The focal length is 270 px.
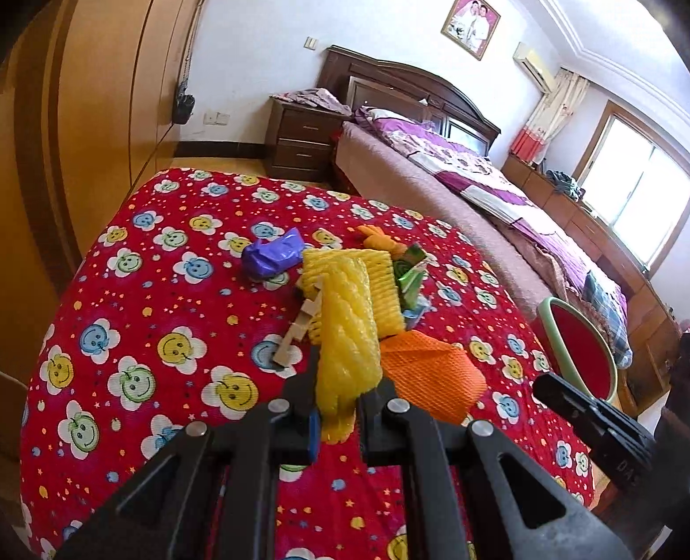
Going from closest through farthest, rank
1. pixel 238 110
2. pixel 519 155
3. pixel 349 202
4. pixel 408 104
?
1. pixel 349 202
2. pixel 238 110
3. pixel 408 104
4. pixel 519 155

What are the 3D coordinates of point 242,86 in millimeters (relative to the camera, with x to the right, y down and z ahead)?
(-668, -1280, 1366)

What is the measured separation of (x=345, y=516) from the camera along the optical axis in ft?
0.392

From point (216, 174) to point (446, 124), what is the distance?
2401 mm

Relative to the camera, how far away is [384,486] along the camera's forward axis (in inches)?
5.56

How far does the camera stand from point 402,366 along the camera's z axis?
18.5 centimetres

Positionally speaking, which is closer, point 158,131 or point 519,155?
point 158,131

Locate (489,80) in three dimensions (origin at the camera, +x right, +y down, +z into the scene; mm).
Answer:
(1453, -2009, 1884)

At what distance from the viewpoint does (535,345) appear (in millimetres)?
302

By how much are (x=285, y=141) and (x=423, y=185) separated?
0.927 m

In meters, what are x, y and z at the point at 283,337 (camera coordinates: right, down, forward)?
(-0.048, 0.045, 0.206)

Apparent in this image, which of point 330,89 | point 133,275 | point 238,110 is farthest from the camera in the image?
point 330,89

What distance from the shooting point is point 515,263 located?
0.797 meters

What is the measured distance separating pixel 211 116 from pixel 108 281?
5.931ft

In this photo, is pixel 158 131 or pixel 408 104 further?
pixel 408 104

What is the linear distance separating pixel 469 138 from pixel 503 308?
265.3 centimetres

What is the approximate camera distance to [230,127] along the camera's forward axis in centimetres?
154.7

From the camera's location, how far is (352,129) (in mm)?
1500

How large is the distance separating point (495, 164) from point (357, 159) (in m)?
2.378

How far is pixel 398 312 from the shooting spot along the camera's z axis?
0.209 metres

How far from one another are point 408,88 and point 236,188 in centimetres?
210.2

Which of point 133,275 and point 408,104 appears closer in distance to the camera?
point 133,275

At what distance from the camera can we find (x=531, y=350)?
293 mm
